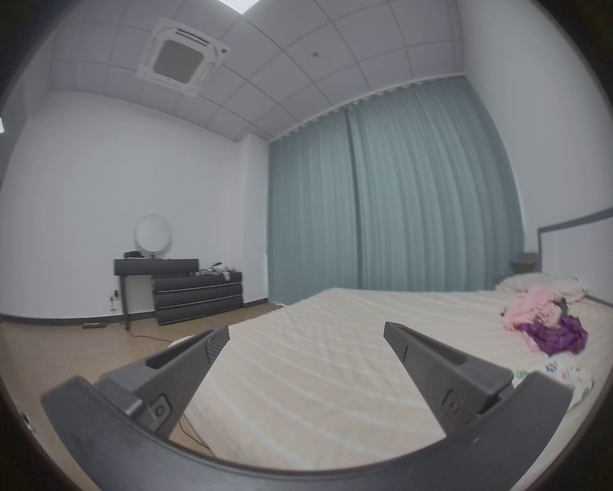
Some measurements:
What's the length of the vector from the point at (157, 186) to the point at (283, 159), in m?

1.929 meters

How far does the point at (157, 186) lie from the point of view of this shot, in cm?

166.7 centimeters

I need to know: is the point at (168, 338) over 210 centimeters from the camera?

No

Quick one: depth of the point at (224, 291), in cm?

208.2 centimeters

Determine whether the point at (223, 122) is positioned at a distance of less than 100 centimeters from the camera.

No

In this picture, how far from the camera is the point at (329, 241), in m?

2.000 meters

